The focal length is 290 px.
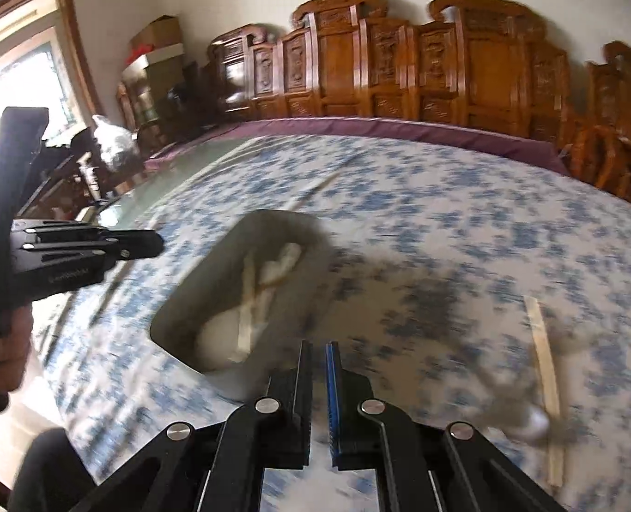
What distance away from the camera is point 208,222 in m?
0.469

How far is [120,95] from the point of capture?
1.406 metres

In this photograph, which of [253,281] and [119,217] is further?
[119,217]

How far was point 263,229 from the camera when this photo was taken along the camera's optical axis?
0.361 m

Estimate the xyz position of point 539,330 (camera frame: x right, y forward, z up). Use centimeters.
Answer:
(22.6, 21.3, -6.9)

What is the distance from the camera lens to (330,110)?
4.247 feet

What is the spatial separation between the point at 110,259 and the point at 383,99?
51.02 inches

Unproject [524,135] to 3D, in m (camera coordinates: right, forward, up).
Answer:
(0.847, 0.856, 0.520)

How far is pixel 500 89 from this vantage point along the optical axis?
0.824 m

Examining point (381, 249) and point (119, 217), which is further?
point (119, 217)

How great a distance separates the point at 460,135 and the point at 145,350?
1.118 meters

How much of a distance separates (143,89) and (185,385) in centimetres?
200.8

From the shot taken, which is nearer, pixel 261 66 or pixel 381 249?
pixel 381 249

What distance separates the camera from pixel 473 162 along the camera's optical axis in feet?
1.602

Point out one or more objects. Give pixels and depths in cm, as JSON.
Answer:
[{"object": "blurred metal utensil", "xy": [532, 423], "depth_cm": 15.2}]

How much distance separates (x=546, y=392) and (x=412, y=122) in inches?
44.84

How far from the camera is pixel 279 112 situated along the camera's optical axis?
1.446 metres

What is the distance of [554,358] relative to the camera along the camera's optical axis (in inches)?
7.35
